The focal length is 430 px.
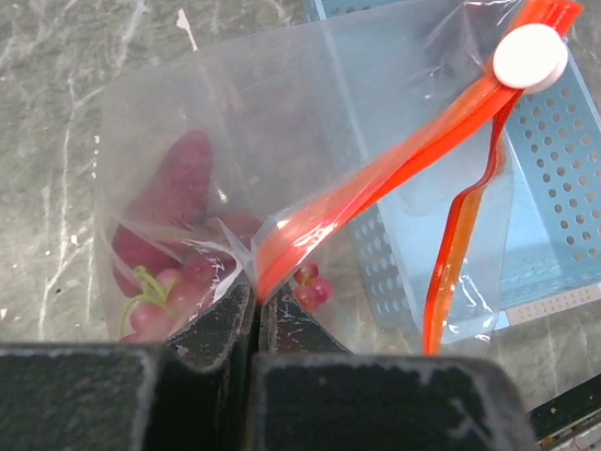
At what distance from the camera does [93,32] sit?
356 millimetres

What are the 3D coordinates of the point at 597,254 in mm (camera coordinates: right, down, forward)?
(246, 24, 362)

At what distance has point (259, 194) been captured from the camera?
0.367 meters

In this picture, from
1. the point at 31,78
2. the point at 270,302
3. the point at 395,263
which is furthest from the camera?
the point at 31,78

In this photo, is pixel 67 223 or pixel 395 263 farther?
pixel 67 223

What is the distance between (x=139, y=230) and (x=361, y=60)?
261mm

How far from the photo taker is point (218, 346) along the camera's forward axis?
0.082 meters

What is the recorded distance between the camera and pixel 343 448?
0.030m

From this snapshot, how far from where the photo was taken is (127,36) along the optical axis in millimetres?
362

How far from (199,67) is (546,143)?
1.045 feet

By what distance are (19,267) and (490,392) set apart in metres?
0.340

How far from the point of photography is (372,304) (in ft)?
1.142

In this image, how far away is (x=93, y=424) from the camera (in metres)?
0.030

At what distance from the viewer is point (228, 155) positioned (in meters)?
0.370

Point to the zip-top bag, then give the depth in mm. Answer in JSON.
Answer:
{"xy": [264, 122], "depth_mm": 388}

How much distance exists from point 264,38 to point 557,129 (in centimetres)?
27.4

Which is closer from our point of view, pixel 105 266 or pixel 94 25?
pixel 105 266

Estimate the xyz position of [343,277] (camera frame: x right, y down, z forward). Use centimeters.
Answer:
(3.4, 4.2, 35.0)
